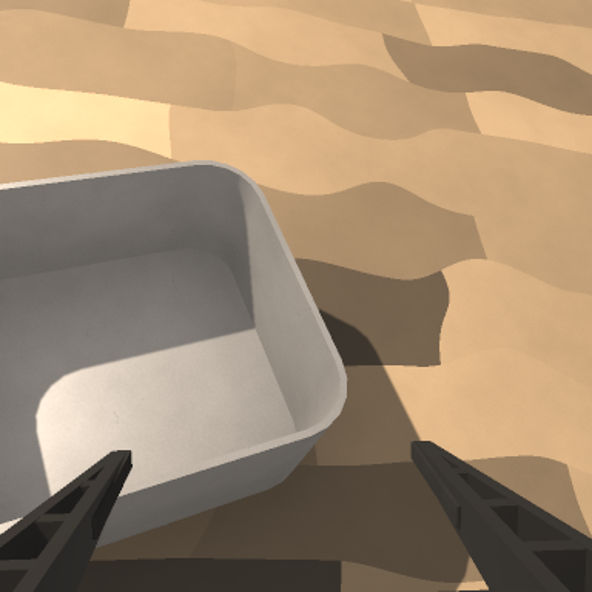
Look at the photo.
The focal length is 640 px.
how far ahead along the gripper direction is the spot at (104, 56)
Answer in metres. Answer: 0.201 m
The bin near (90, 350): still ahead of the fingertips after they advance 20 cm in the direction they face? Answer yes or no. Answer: no
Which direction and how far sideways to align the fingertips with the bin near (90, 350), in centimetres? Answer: left: 6.9 cm
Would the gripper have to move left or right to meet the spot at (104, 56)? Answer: left
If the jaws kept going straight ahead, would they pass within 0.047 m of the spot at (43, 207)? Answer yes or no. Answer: no
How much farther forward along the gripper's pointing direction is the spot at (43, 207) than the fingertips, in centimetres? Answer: 7.4 cm
